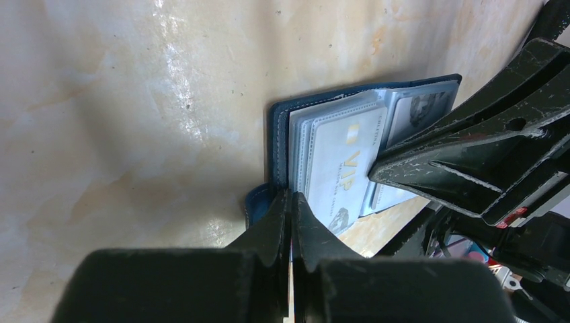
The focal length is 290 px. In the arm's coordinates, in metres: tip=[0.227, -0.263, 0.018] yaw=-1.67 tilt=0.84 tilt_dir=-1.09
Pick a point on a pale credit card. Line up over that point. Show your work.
Pale credit card: at (347, 137)
Spot straight below the gripper: (279, 193)
Gap right in the picture: about 0.033 m
Gap up in the picture: about 0.027 m
Picture right, in the arm's axes = (cos(yaw), sin(yaw)) = (cos(-1.67), sin(-1.67)) = (-0.099, -0.995)
Picture up, in the arm's axes = (-sin(yaw), cos(yaw)) = (0.995, -0.099)
Move = gap right * picture right + gap up * picture up = 0.033 * (-0.099, -0.995) + 0.027 * (0.995, -0.099) = (0.024, -0.036) m
Goal = tip + move = (0.227, -0.263) + (0.024, -0.036) = (0.251, -0.299) m
Length of the move = sqrt(0.024^2 + (-0.036)^2) = 0.043 m
Already lined up (within 0.02 m)? 0.043 >= 0.02, so no
